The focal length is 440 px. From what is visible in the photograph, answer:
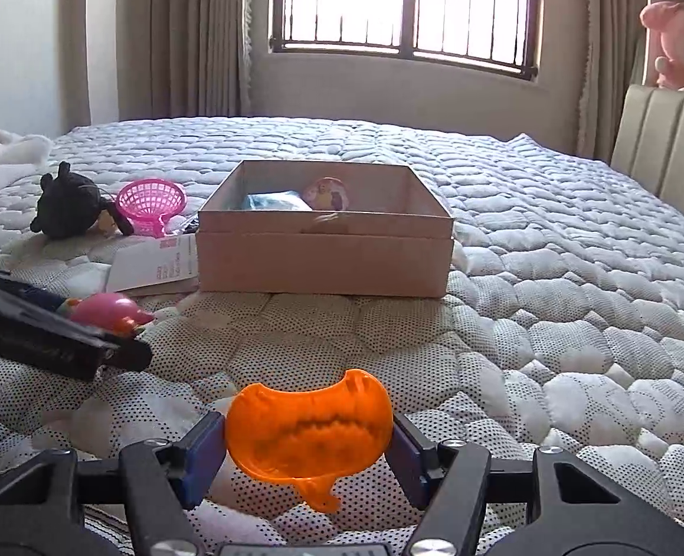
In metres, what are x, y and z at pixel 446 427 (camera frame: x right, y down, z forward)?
(0.053, 0.073, 0.206)

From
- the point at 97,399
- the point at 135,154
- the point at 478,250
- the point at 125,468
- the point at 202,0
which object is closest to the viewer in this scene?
the point at 125,468

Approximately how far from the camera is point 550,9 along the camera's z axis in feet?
5.741

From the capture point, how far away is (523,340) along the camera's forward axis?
1.012ft

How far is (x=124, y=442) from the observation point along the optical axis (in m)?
0.187

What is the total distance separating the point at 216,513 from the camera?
164 millimetres

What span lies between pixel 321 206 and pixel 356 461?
367mm

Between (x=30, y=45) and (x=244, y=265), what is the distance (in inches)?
58.95

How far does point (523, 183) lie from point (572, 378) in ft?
2.024

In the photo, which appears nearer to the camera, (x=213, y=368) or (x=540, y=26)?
(x=213, y=368)

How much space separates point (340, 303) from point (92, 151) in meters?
0.884

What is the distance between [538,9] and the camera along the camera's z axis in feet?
5.948

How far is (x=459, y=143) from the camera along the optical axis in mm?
1139

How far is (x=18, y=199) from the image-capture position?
576 mm

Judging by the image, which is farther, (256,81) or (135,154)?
(256,81)

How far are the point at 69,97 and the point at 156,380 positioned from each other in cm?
168.3

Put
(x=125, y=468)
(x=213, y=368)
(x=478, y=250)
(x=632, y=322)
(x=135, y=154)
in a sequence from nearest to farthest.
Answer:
(x=125, y=468), (x=213, y=368), (x=632, y=322), (x=478, y=250), (x=135, y=154)

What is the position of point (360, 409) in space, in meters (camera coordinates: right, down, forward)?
(0.005, 0.037, 0.121)

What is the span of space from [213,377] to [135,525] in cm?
19.5

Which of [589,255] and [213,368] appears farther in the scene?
[589,255]

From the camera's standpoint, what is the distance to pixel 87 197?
417 mm

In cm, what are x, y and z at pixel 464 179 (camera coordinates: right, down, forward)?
(21.7, -17.4, 74.3)

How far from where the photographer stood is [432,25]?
77.45 inches
